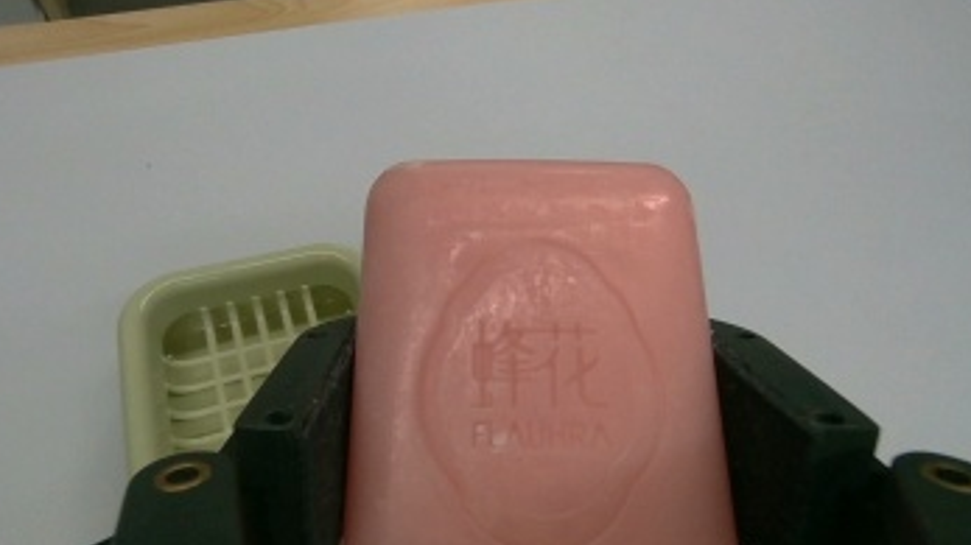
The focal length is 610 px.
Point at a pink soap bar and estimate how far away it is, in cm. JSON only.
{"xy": [538, 529], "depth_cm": 7.5}
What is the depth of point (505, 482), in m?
0.076
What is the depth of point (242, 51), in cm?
32.1
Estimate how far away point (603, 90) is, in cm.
33.7
